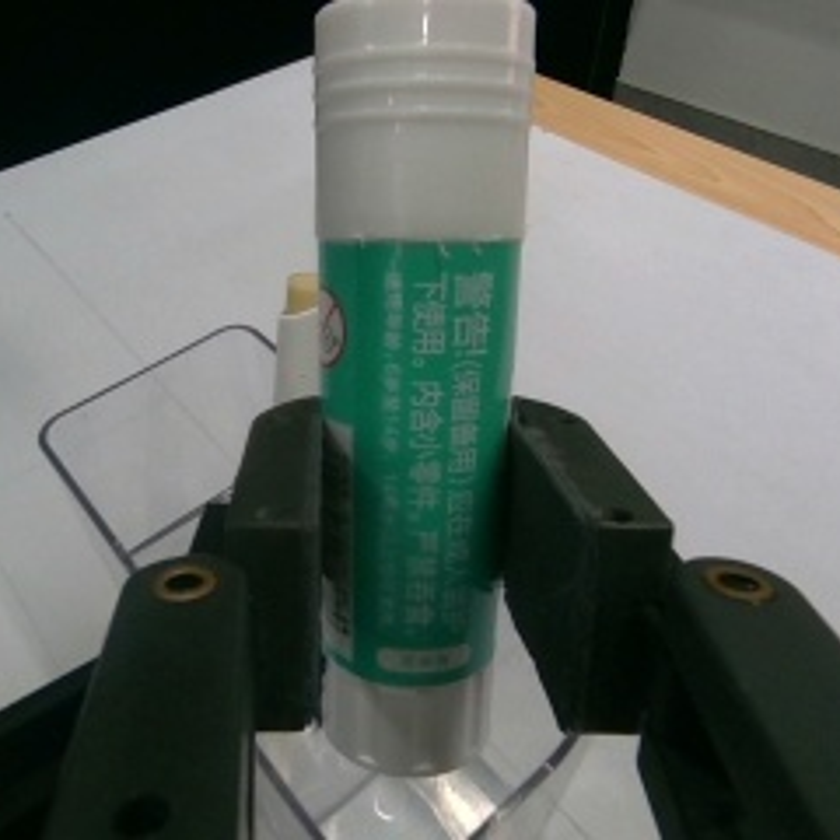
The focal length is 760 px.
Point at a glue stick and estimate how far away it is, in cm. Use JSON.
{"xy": [421, 61], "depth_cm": 7.9}
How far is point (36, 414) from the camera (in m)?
0.33
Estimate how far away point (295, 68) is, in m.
0.56
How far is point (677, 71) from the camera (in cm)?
170.3
